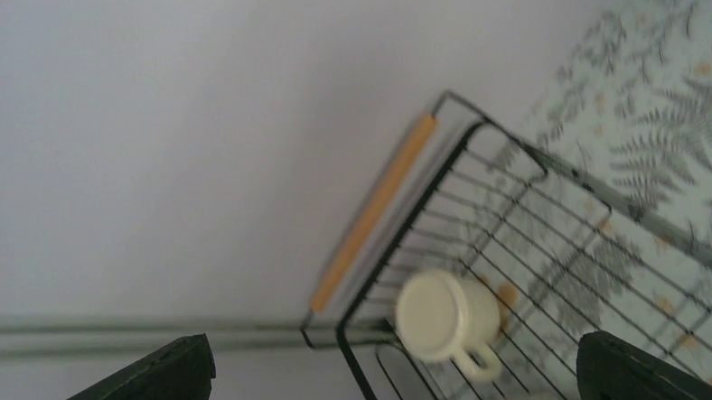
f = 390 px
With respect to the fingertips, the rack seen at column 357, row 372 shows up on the left side of the frame.
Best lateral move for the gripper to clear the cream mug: left.
